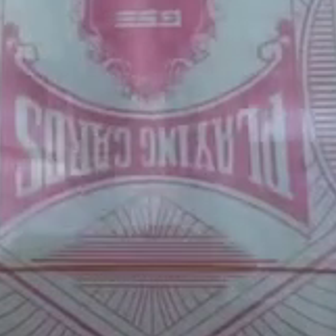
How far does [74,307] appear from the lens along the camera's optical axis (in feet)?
0.319

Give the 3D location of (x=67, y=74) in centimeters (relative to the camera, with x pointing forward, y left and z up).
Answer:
(10.5, 1.6, 1.5)

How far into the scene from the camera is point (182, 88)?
0.106 m

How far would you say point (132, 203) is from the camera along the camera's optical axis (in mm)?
102

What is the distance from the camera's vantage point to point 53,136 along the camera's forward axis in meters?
0.103

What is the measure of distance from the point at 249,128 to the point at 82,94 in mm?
26

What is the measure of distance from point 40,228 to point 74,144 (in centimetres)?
1.4

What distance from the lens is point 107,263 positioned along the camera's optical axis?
10.0 centimetres

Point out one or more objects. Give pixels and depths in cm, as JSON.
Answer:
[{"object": "red-and-white playing-card box", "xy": [151, 88], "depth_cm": 10.6}]

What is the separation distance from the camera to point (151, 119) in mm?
105

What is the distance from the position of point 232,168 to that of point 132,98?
0.060 feet

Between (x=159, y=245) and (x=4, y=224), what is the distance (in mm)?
23

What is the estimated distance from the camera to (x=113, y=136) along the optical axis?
4.08 inches

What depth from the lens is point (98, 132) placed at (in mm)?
104

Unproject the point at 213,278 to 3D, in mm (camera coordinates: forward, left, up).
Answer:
(101, -6, -16)
